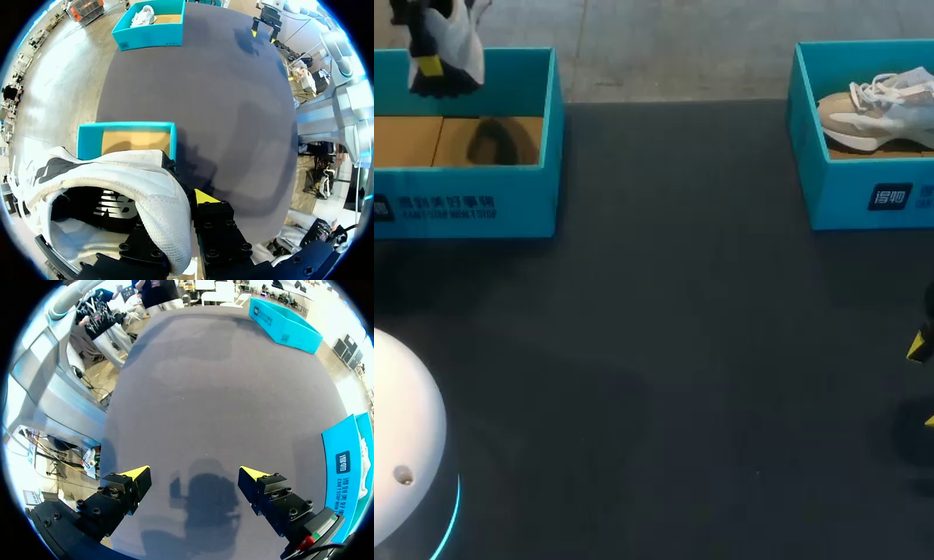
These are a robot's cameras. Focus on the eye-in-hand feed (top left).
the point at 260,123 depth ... 0.45 meters
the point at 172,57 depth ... 0.44 meters
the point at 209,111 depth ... 0.44 meters
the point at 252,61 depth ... 0.46 meters
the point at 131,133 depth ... 0.41 meters
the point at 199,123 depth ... 0.43 meters
